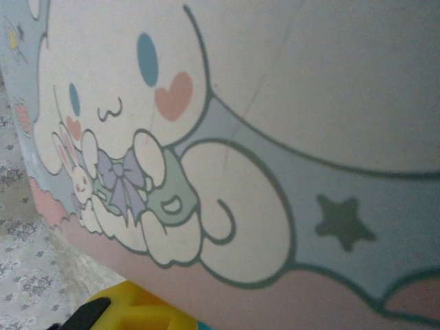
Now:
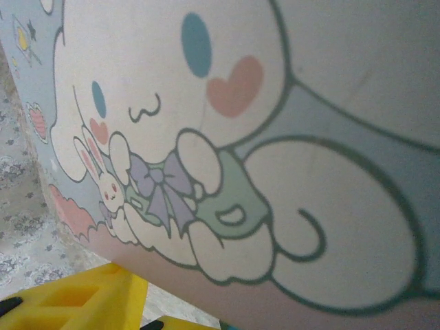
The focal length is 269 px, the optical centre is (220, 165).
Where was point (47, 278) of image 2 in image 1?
[36, 284]
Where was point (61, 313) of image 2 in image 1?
moved
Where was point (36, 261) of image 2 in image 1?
[26, 267]
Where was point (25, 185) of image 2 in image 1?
[21, 190]
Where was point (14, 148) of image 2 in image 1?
[13, 153]
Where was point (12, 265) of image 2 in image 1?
[2, 269]
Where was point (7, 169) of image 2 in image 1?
[5, 173]
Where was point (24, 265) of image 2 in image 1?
[14, 270]
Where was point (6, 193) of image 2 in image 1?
[2, 197]
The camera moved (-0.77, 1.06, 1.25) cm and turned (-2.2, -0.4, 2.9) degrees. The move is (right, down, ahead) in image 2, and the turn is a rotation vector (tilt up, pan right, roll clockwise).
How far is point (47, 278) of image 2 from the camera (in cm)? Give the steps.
Match in image 1: (36, 284)
Lens distortion: small
Corrected for the turn = (36, 284) rotated by (2.2, 0.4, -2.9) degrees = (48, 280)
Disparity in y = 280 - 278 = 2 px, too small to triangulate
Depth by eye: about 53.8 cm
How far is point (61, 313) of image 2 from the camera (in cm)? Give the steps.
Match in image 1: it moved, so can't triangulate
Depth by eye: about 5.9 cm
